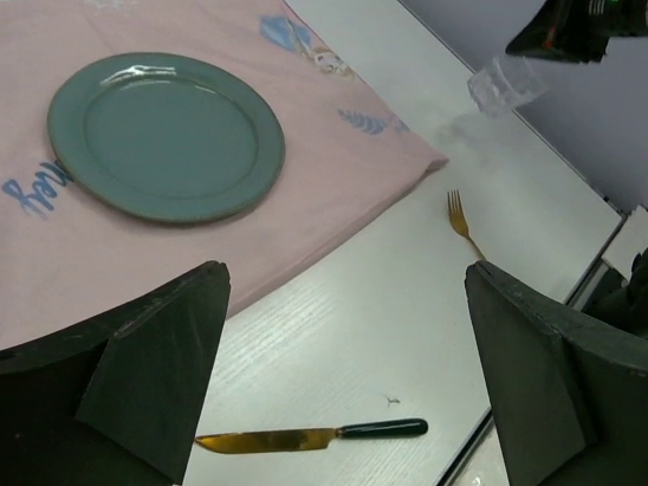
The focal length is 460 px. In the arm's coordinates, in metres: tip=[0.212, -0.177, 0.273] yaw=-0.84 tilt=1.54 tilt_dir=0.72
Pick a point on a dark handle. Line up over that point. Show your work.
Dark handle: at (413, 426)
Where the gripper would land: (222, 436)
Offset right in the picture ~ 0.162 m
Offset up in the picture ~ 0.021 m
Picture right, in the arm's axes = (cos(yaw), sin(yaw)) = (cos(-0.84), sin(-0.84)) = (0.667, -0.745)
Picture up, in the arm's axes = (-sin(yaw), cos(yaw)) = (0.745, 0.667)
Move = offset right * picture right + offset up * picture up = 0.162 * (0.667, -0.745) + 0.021 * (0.745, 0.667) = (0.124, -0.107) m
New position = tip + move = (0.212, -0.177) + (0.124, -0.107) = (0.336, -0.284) m
Length of the move = sqrt(0.124**2 + (-0.107)**2) = 0.164 m
Lined up before the move (within 0.02 m)? 0.164 >= 0.02, so no
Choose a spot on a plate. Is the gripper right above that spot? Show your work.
Plate: at (163, 135)
Where the gripper would land: (222, 436)
Offset right in the picture ~ -0.109 m
Offset up in the picture ~ 0.266 m
Picture right, in the arm's axes = (cos(yaw), sin(yaw)) = (cos(-0.84), sin(-0.84)) = (0.667, -0.745)
Picture up, in the arm's axes = (-sin(yaw), cos(yaw)) = (0.745, 0.667)
Move = offset right * picture right + offset up * picture up = -0.109 * (0.667, -0.745) + 0.266 * (0.745, 0.667) = (0.125, 0.259) m
New position = tip + move = (0.212, -0.177) + (0.125, 0.259) = (0.337, 0.082) m
Length of the move = sqrt(0.125**2 + 0.259**2) = 0.288 m
Lined up (within 0.02 m)? 0.288 >= 0.02, so no
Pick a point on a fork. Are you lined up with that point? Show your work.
Fork: at (458, 219)
Where the gripper would land: (222, 436)
Offset right in the picture ~ 0.241 m
Offset up in the picture ~ 0.269 m
Picture right, in the arm's axes = (cos(yaw), sin(yaw)) = (cos(-0.84), sin(-0.84)) = (0.667, -0.745)
Picture up, in the arm's axes = (-sin(yaw), cos(yaw)) = (0.745, 0.667)
Move = offset right * picture right + offset up * picture up = 0.241 * (0.667, -0.745) + 0.269 * (0.745, 0.667) = (0.361, 0.000) m
New position = tip + move = (0.212, -0.177) + (0.361, 0.000) = (0.573, -0.177) m
Length of the move = sqrt(0.361**2 + 0.000**2) = 0.361 m
Lined up (within 0.02 m)? 0.361 >= 0.02, so no
